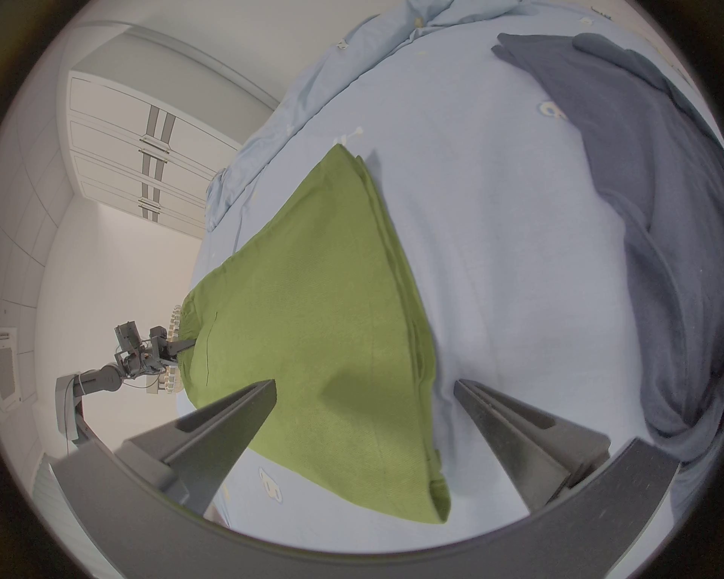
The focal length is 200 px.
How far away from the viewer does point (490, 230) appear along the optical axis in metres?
0.090

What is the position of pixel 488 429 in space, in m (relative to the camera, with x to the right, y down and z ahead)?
(0.049, 0.054, 0.058)

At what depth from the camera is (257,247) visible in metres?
0.226

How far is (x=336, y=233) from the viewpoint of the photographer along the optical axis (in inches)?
5.96

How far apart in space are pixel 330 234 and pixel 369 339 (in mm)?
93

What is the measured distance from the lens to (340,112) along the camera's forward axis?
24.8 cm

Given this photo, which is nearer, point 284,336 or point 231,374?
point 284,336

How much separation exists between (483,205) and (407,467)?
0.135 metres

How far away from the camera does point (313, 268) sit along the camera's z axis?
0.155 m

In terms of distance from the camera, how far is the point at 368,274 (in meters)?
0.124

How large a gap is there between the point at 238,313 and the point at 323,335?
14.5 cm

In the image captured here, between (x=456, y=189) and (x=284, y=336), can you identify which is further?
(x=284, y=336)

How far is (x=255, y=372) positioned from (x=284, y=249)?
0.405 feet

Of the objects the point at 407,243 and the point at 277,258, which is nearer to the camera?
the point at 407,243

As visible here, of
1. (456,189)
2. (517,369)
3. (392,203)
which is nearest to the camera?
(517,369)

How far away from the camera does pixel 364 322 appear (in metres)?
0.113

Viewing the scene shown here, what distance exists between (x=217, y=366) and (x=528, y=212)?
1.133 ft

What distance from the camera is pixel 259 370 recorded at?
6.48 inches

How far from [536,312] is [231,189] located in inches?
32.24

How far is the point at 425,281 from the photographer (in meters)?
0.106

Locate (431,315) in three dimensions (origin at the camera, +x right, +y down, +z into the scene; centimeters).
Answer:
(3.7, 1.3, 10.0)

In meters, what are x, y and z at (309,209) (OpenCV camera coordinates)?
(-0.049, -0.076, 0.174)

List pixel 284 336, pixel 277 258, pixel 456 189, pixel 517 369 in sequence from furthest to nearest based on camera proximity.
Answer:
pixel 277 258
pixel 284 336
pixel 456 189
pixel 517 369
